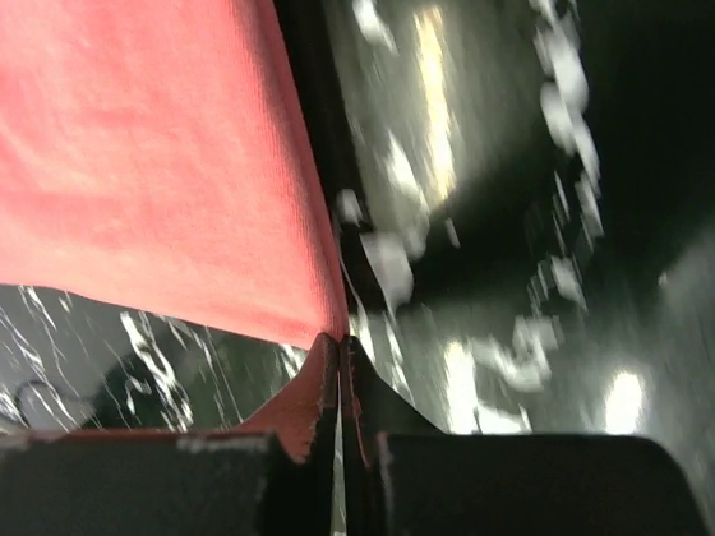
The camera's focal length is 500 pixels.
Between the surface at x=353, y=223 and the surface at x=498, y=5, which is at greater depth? The surface at x=353, y=223.
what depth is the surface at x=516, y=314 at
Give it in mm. 127 mm.
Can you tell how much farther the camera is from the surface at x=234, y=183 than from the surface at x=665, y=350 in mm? 21 mm.
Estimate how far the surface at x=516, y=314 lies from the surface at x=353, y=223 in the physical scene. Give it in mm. 49 mm.
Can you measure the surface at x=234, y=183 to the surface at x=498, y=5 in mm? 76 mm.
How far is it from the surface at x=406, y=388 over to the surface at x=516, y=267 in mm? 62 mm.
